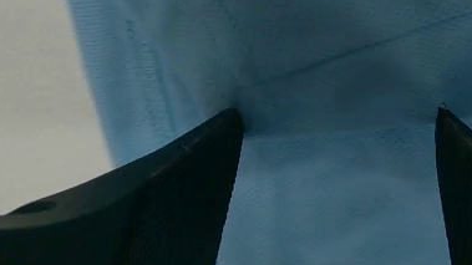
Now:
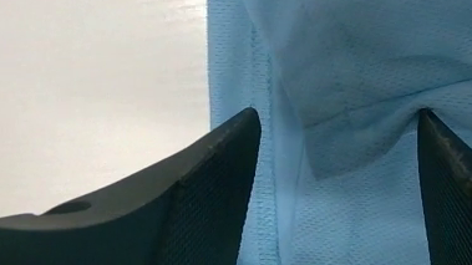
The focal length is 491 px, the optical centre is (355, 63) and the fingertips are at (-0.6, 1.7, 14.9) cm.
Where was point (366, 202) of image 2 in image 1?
[287, 173]
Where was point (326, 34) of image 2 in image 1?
[207, 14]
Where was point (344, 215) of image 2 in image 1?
[267, 189]
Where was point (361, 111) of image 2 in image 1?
[258, 90]
